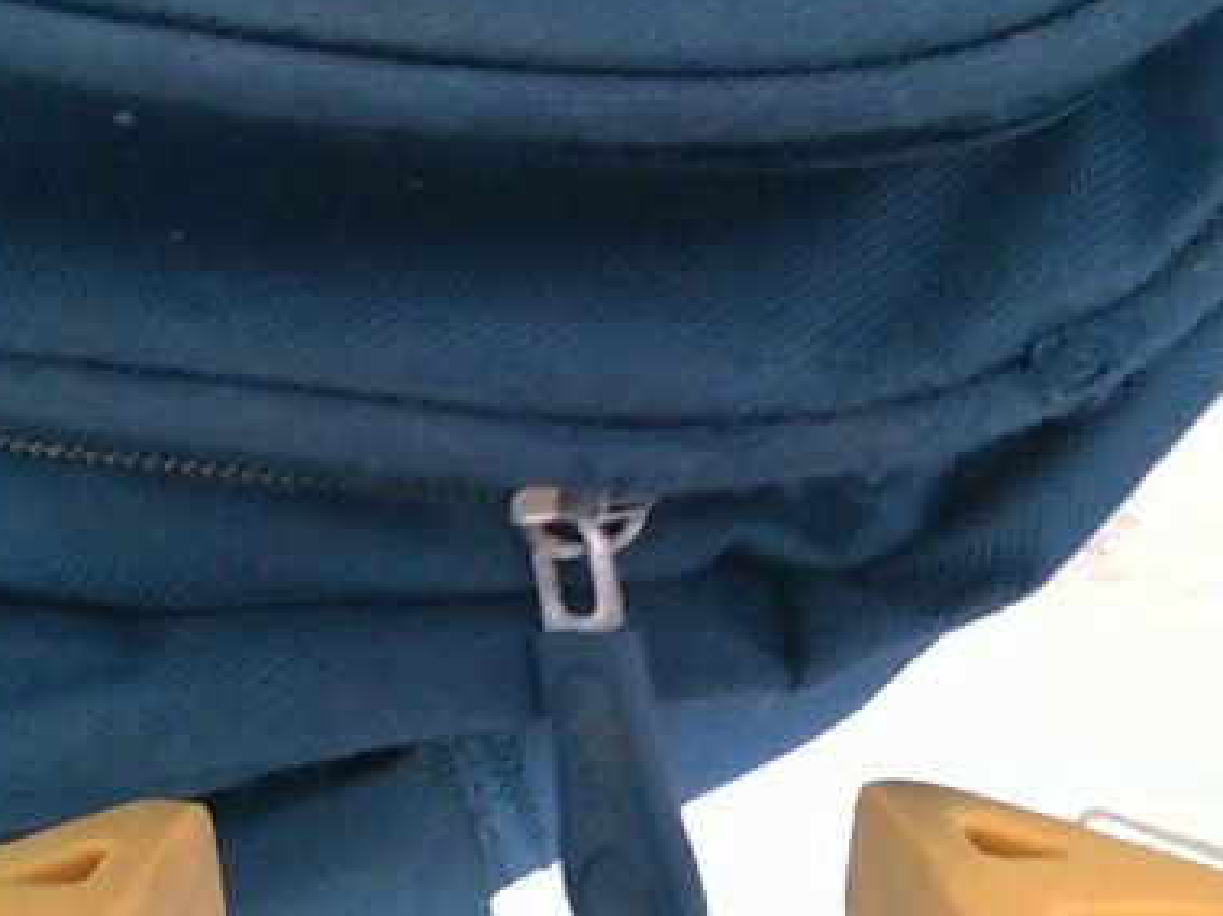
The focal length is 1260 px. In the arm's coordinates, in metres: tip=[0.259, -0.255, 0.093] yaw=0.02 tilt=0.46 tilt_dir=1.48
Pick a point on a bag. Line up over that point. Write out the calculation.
Bag: pixel (256, 198)
Going straight down, the gripper lands at: (507, 750)
Gap right in the picture ≈ -0.020 m
Gap up in the picture ≈ 0.048 m
Picture right, in the arm's axes = (cos(yaw), sin(yaw)) = (cos(0.02), sin(0.02)) = (1.000, 0.020)
Picture up, in the arm's axes = (-sin(yaw), cos(yaw)) = (-0.020, 1.000)
Move = gap right × picture right + gap up × picture up = -0.020 × (1.000, 0.020) + 0.048 × (-0.020, 1.000) = (-0.021, 0.048) m
Goal = tip + move = (0.259, -0.255) + (-0.021, 0.048) = (0.238, -0.207) m
Length of the move = √((-0.021)² + 0.048²) = 0.052 m
Already lined up (within 0.02 m)? 0.052 ≥ 0.02, so no
